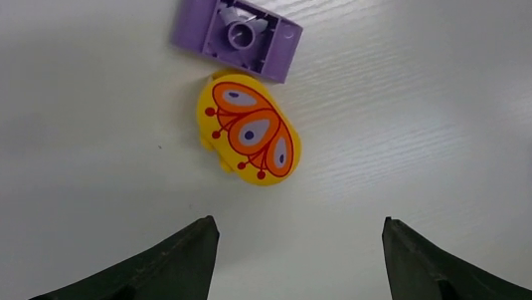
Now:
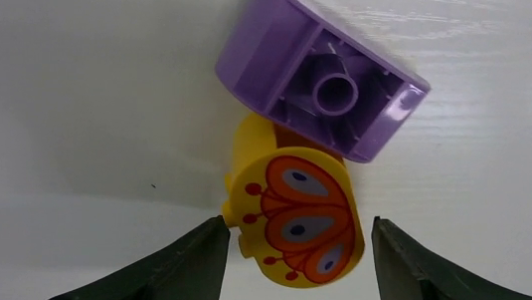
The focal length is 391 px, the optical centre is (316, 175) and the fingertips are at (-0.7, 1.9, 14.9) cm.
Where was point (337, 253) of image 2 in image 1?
[283, 146]
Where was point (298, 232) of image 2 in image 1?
[250, 136]
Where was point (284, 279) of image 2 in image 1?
[258, 179]
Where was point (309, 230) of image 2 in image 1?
[257, 133]
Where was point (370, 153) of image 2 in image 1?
[279, 73]
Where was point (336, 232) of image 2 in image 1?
[275, 129]
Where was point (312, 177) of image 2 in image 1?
[241, 92]
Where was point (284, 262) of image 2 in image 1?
[251, 164]
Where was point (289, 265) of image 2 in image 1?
[256, 166]
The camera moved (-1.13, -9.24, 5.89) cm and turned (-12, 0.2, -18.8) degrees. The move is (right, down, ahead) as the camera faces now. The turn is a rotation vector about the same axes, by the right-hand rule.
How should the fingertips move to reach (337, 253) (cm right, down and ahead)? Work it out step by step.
Match in image 1: (283, 146)
Lens distortion: small
With the camera's turn undone = (283, 146) rotated by (12, -0.2, 18.8) degrees = (306, 53)
Shift in y = 53 - 253 = -200 px
Pixels from centre = 53 - 175 = -122 px
Depth = (focal length × move down - pixels from centre × move ahead) / shift = (391 × (-9.24) - (-122) × 5.89) / (-200) = (-3612.84 - (-718.58)) / (-200) = -2894.26 / (-200) = 14.5 cm
Right of the camera = (x - centre x) × depth / focal length = (337 - 316) × 14.5 / 391 = 0.8 cm
Down from the camera = (y - centre y) × depth / focal length = (253 - 175) × 14.5 / 391 = 2.9 cm
From the fingertips = (right, down, depth) - fingertips = (0.8, 2.9, 14.5) - (-0.7, 1.9, 14.9) = (1.5, 1.0, -0.4) cm
Between the fingers? yes
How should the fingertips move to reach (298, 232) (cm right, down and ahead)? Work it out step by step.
Match in image 1: (250, 136)
Lens distortion: small
With the camera's turn undone = (250, 136) rotated by (12, -0.2, 18.8) degrees = (276, 31)
Shift in y = 31 - 232 = -201 px
Pixels from centre = 31 - 175 = -144 px
Depth = (focal length × move down - pixels from centre × move ahead) / shift = (391 × (-9.24) - (-144) × 5.89) / (-201) = (-3612.84 - (-848.16)) / (-201) = -2764.68 / (-201) = 13.8 cm
Right of the camera = (x - centre x) × depth / focal length = (298 - 316) × 13.8 / 391 = -0.6 cm
Down from the camera = (y - centre y) × depth / focal length = (232 - 175) × 13.8 / 391 = 2.0 cm
From the fingertips = (right, down, depth) - fingertips = (-0.6, 2.0, 13.8) - (-0.7, 1.9, 14.9) = (0.1, 0.1, -1.1) cm
Between the fingers? yes
